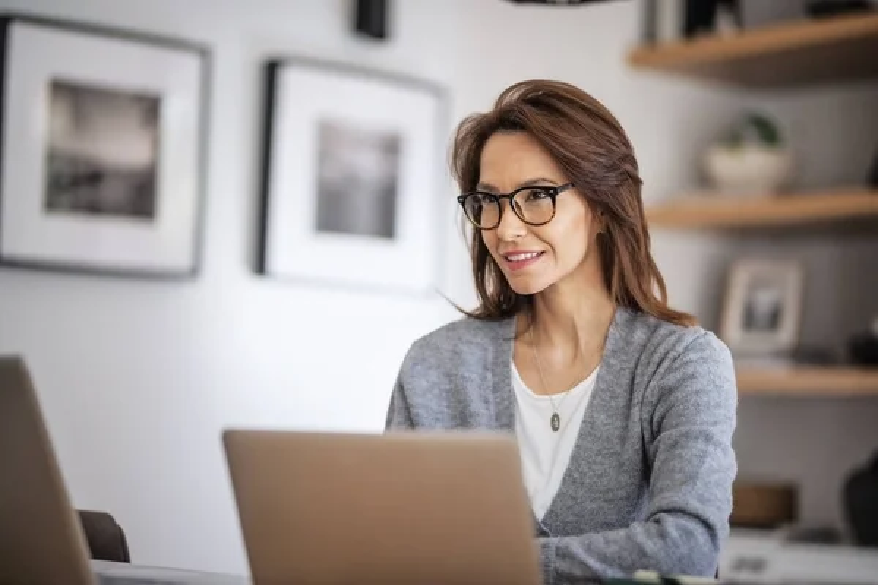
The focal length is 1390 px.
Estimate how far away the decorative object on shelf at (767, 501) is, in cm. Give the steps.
Endpoints: (732, 504), (798, 504)
Actual size ≈ 17.6 cm
Size in pixels = 798 - 732 = 66 px
Depth = focal length * actual size / size in pixels = 1390 * 17.6 / 66 = 370.7 cm
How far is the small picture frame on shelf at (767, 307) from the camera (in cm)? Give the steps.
Endpoints: (761, 259), (761, 356)
Actual size ≈ 27.4 cm
Size in pixels = 356 - 259 = 97 px
Depth = focal length * actual size / size in pixels = 1390 * 27.4 / 97 = 392.6 cm
